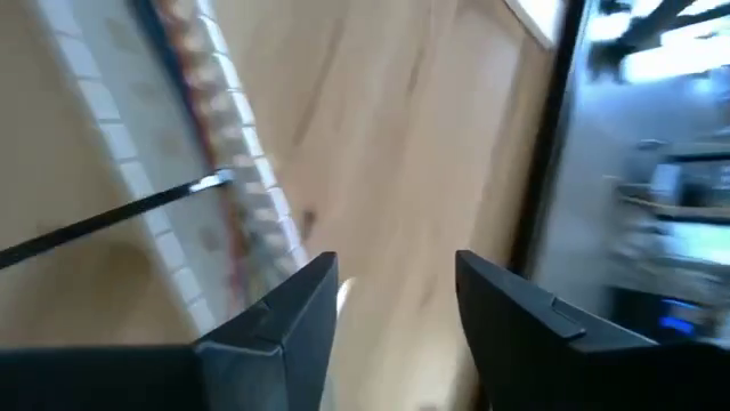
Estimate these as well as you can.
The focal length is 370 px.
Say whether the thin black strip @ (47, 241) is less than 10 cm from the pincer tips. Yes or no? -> No
